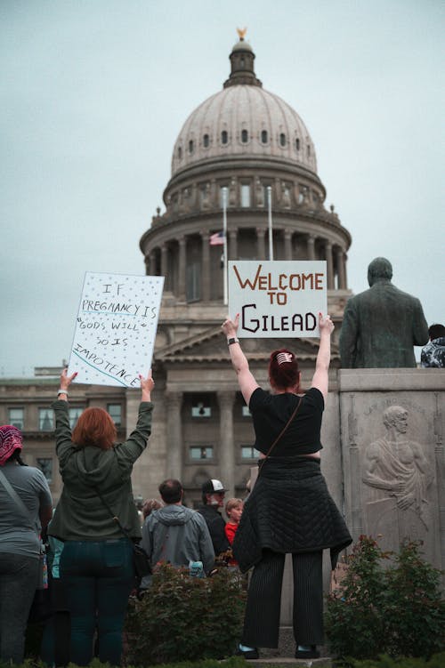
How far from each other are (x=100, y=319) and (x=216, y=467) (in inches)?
2196

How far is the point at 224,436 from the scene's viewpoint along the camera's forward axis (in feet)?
207

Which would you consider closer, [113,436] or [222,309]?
[113,436]

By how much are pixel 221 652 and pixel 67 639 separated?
1348 millimetres

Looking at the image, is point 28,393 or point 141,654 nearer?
point 141,654

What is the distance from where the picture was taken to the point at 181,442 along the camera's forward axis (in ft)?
210

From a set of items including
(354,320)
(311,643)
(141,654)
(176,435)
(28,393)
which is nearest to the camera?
(311,643)

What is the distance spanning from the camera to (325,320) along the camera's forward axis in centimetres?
891

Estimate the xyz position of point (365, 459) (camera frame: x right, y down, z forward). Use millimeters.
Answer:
(1472, 1293, 9953)

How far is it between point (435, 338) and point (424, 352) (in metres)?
0.45

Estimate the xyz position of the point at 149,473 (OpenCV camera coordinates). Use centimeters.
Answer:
(-478, 921, 6366)

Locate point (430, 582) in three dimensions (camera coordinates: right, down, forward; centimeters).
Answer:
(170, 203, 790)

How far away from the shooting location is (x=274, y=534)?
23.4 feet

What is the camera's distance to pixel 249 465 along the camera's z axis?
65.1 metres

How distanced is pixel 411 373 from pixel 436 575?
9.38 ft

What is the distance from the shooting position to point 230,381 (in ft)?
210

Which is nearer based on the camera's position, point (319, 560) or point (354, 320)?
point (319, 560)

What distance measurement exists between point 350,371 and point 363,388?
234 millimetres

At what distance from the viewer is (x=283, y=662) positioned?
7.40m

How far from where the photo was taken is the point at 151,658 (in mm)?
8492

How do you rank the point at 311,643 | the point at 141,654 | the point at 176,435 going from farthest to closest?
the point at 176,435
the point at 141,654
the point at 311,643

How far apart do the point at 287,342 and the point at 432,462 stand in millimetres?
54712

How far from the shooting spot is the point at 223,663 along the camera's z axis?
6.78 meters
